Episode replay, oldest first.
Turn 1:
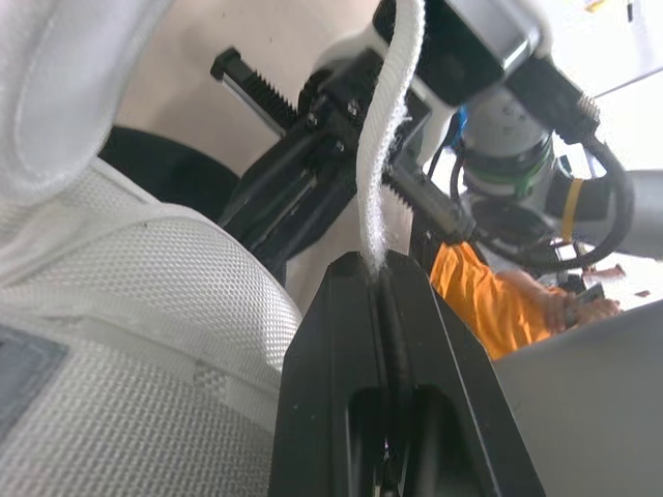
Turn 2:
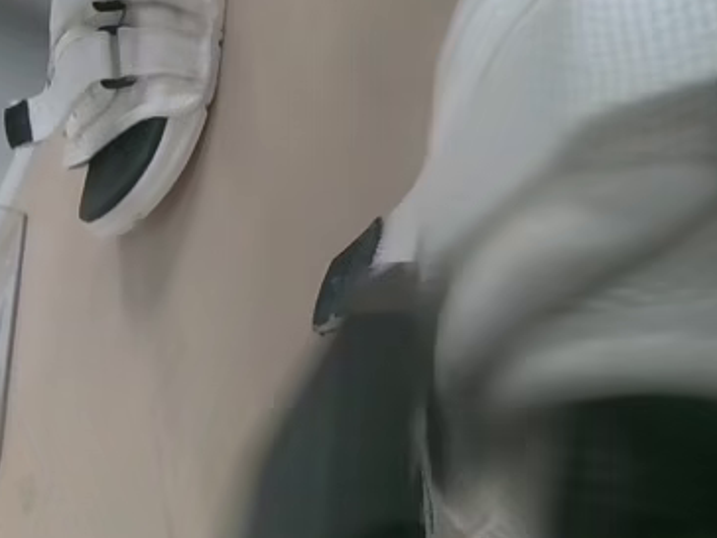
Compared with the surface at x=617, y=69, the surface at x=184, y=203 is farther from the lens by 0.30 metres.
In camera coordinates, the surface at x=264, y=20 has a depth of 0.34 metres.
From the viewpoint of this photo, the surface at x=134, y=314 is 0.38 metres away.
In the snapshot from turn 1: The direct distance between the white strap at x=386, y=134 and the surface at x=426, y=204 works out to 0.08 metres.
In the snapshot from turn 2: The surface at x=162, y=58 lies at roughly 0.35 metres from the camera.
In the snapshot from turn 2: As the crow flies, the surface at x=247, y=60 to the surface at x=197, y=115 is 0.03 metres.
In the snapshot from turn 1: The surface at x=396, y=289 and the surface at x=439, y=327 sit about 0.01 metres from each other.
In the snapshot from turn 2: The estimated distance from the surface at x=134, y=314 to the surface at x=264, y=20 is 0.15 metres.
